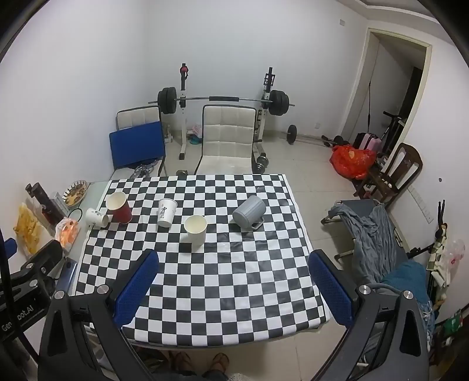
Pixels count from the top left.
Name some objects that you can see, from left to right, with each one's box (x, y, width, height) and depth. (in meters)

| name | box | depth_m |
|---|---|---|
| white paper cup | [85, 208, 24, 20] | 0.553 |
| red paper cup | [106, 192, 26, 32] | 0.566 |
| white chair | [111, 106, 57, 74] | 1.213 |
| barbell | [148, 87, 147, 29] | 1.807 |
| white paper cup | [157, 198, 20, 30] | 0.618 |
| white paper cup | [184, 215, 24, 31] | 0.547 |
| white chair | [195, 105, 61, 69] | 1.319 |
| gray mug | [232, 195, 34, 35] | 0.616 |
| red plastic bag | [329, 145, 48, 35] | 1.942 |
| gray cloth | [329, 203, 71, 81] | 1.174 |
| pink suitcase | [359, 133, 23, 19] | 2.007 |

